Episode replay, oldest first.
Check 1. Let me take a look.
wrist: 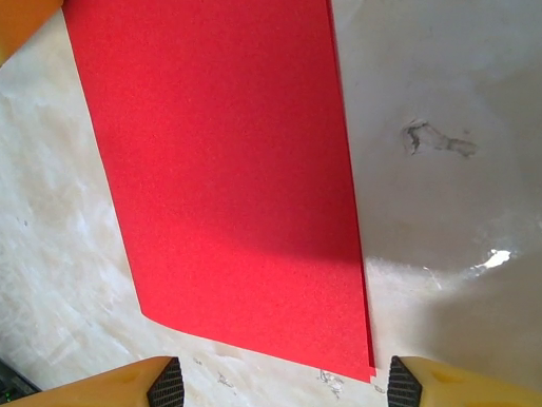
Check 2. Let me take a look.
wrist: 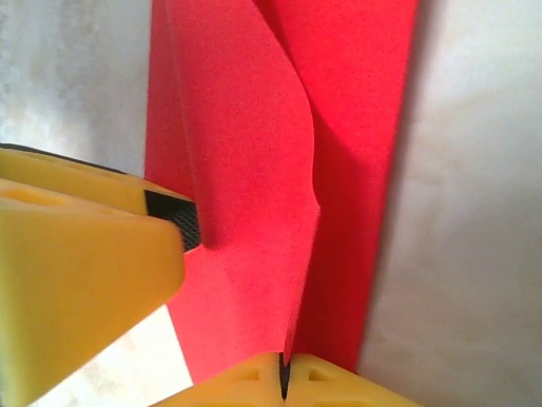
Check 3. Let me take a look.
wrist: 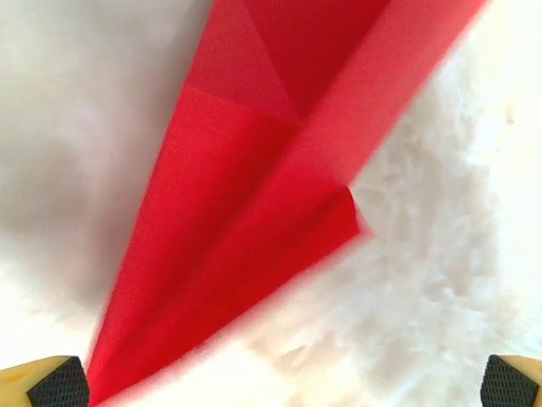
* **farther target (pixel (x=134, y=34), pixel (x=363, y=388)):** Pixel (x=363, y=388).
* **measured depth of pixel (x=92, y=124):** 12.2 cm.
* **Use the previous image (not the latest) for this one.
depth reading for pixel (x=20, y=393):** 6.7 cm.
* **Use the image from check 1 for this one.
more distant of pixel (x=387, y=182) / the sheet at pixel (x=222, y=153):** The sheet at pixel (x=222, y=153).
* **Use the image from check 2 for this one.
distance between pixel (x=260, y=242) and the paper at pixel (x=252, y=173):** 1.8 cm.
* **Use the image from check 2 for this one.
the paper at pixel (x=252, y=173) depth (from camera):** 10.5 cm.
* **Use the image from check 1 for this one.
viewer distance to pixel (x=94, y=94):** 14.5 cm.
